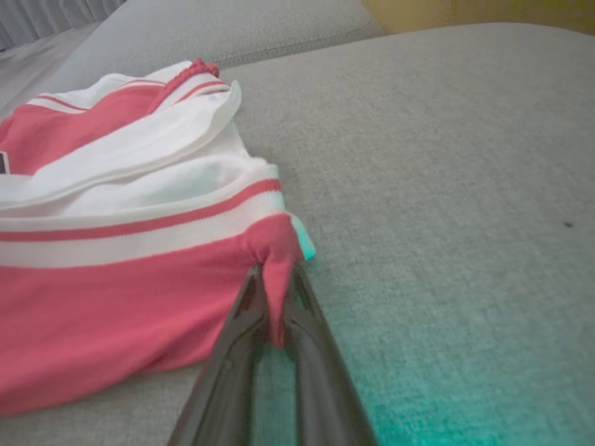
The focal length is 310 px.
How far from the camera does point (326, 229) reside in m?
0.116

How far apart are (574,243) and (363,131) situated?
0.096 metres

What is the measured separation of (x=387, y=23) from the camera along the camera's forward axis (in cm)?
51.7

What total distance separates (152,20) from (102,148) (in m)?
0.522

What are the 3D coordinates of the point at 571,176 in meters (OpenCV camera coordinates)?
(0.109, -0.019, 0.129)

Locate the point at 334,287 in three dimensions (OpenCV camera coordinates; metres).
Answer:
(0.012, 0.021, 0.099)

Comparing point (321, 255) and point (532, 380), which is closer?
point (532, 380)

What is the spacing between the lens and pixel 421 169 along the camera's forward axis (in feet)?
0.447

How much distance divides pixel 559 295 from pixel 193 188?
0.393 ft

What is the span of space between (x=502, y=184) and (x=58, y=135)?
24.0 cm

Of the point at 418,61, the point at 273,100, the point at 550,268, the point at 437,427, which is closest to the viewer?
the point at 437,427

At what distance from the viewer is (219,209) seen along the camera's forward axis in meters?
0.102

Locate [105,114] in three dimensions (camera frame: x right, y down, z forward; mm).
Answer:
(-120, -68, 185)

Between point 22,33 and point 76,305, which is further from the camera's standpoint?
point 22,33

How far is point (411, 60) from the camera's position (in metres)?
0.226

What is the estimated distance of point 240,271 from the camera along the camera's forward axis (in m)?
0.097

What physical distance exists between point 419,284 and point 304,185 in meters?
0.062

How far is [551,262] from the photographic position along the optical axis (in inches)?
4.00

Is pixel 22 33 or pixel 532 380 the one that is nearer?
pixel 532 380

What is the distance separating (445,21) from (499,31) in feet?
0.654

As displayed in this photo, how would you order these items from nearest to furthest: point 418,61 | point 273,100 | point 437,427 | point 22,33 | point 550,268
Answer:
point 437,427
point 550,268
point 273,100
point 418,61
point 22,33

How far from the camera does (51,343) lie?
0.085m

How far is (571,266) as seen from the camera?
10.0 centimetres
